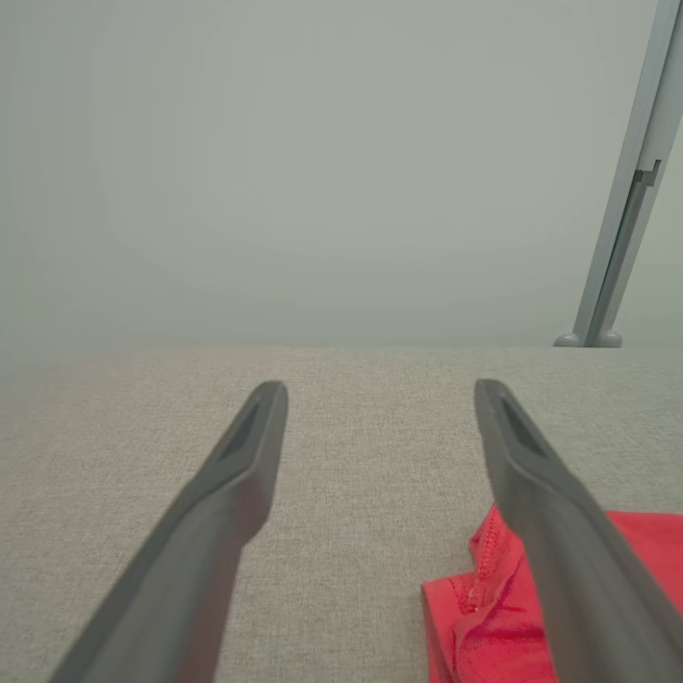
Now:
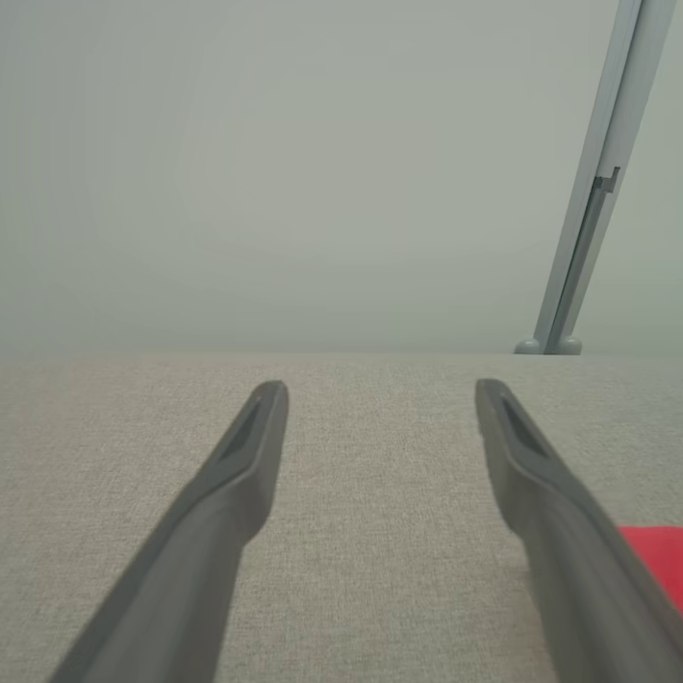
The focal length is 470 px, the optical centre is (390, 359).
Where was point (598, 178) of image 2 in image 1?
[639, 171]
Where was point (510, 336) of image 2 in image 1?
[550, 329]
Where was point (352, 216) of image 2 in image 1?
[393, 215]
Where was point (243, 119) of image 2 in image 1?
[290, 124]
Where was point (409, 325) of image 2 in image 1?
[448, 320]
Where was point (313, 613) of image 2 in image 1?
[380, 578]
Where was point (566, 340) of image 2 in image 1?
[606, 334]
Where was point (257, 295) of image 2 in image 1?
[302, 292]
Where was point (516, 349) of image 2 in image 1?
[555, 343]
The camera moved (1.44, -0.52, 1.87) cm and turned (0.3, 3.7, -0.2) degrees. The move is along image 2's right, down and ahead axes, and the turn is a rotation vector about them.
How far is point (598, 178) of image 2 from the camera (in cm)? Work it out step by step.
Same point in image 1: (639, 171)
Lens distortion: small
Without the rotation = (639, 171) rotated by (-0.3, -3.7, 0.2) degrees = (602, 180)
Parallax in x = 602 - 598 = 4 px, too small to triangulate
Estimated depth ~ 65.3 cm
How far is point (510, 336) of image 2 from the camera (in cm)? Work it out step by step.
Same point in image 1: (550, 329)
Lens distortion: small
Without the rotation = (550, 329) rotated by (-0.3, -3.7, 0.2) degrees = (517, 333)
Parallax in x = 517 - 510 = 7 px, too small to triangulate
Estimated depth ~ 75.1 cm
